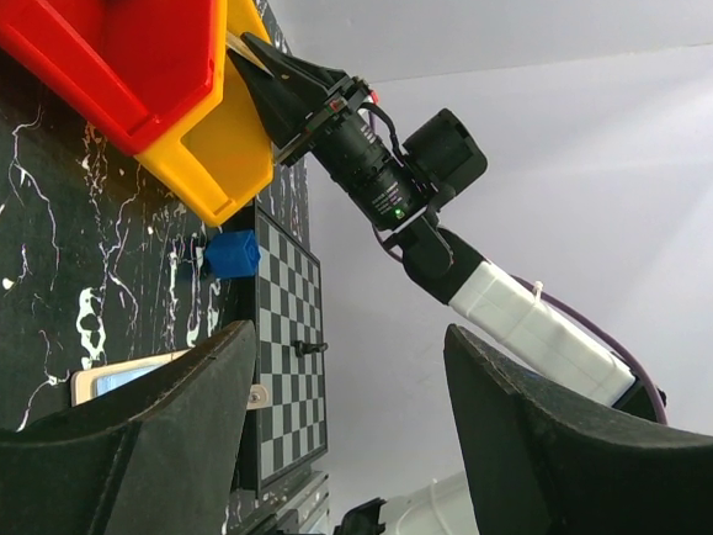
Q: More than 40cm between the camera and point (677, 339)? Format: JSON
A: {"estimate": true}
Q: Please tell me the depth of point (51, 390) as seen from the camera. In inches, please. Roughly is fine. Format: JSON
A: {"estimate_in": 10}
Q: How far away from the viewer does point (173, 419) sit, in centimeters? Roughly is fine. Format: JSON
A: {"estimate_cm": 8}
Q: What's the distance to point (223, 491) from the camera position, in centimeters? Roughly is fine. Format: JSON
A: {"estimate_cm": 11}
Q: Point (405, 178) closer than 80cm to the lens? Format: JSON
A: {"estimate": true}
